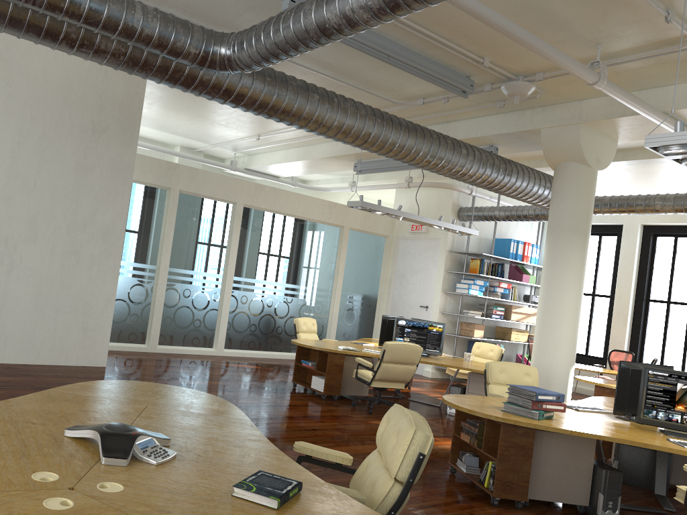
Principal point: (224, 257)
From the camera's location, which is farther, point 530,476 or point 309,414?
point 309,414

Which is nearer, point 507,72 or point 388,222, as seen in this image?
point 507,72

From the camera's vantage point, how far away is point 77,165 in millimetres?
8392

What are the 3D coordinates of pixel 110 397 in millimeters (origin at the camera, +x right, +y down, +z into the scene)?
(-699, 856, 3641)

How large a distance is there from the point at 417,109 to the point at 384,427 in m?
6.85

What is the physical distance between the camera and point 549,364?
7.85 meters

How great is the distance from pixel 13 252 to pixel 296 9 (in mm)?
5199

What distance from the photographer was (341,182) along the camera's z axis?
595 inches

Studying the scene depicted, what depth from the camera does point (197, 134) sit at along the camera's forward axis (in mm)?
12527

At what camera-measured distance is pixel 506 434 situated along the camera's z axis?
16.0 ft

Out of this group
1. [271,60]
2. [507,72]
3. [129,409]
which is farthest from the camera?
[507,72]

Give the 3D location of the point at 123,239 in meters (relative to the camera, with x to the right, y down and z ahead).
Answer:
(-1.51, -0.27, 8.82)

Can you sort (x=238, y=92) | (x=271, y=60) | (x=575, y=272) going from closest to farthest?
(x=271, y=60) < (x=238, y=92) < (x=575, y=272)

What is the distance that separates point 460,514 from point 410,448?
235 centimetres

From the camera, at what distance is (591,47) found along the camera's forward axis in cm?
617

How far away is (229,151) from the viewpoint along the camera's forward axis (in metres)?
13.8

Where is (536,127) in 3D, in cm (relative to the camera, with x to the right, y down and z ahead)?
(426, -178, 812)

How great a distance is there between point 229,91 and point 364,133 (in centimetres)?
188

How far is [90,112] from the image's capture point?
8.46 m

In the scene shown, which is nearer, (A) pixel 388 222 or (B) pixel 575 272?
(B) pixel 575 272

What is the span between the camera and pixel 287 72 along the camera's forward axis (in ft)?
26.6

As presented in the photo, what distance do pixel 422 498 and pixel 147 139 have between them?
10.6 meters

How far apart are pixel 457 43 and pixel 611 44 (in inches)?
58.0
